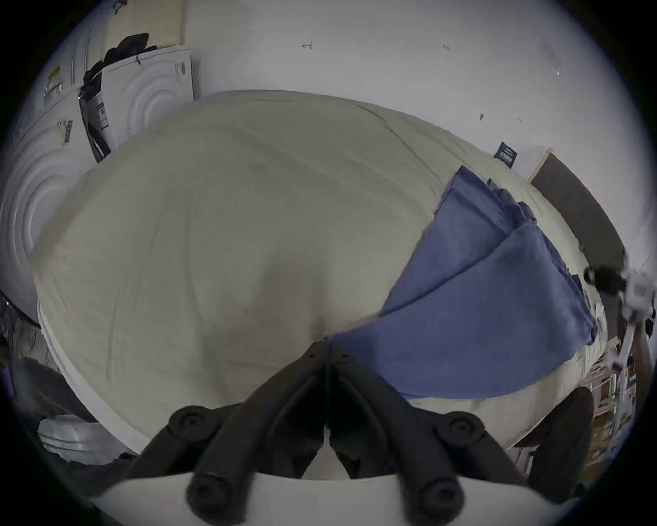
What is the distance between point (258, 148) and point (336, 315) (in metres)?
0.263

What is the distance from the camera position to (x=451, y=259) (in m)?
0.177

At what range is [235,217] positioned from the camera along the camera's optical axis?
16.5 centimetres

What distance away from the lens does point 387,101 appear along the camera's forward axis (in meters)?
0.714

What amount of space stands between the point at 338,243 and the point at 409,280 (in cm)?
6.9

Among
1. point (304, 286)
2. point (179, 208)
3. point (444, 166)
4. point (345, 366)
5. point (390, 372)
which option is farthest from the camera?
point (444, 166)

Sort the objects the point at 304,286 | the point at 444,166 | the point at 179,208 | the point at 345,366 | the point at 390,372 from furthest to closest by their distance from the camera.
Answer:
the point at 444,166 > the point at 179,208 > the point at 304,286 > the point at 390,372 > the point at 345,366

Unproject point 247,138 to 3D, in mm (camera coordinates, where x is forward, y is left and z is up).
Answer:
(263, 136, 210)

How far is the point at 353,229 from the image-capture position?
17.8 centimetres

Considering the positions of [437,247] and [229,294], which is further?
[437,247]

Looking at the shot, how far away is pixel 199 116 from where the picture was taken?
13.63 inches

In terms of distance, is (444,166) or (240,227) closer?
(240,227)

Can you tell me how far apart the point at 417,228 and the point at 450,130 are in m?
1.053

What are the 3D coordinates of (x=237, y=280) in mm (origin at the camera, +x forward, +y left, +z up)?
(132, 68, -13)

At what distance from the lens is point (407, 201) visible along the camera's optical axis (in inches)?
8.68

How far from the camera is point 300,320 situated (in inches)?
4.94

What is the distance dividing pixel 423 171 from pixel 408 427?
13.69 inches

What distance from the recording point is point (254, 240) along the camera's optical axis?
6.09 inches

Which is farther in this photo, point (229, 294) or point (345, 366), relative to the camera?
point (229, 294)

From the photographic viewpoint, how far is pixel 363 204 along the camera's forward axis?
7.91 inches

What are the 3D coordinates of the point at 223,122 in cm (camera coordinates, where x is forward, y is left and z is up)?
(31.0, 23.1, 30.9)

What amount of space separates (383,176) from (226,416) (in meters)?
0.284

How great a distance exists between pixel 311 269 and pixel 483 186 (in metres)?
0.390
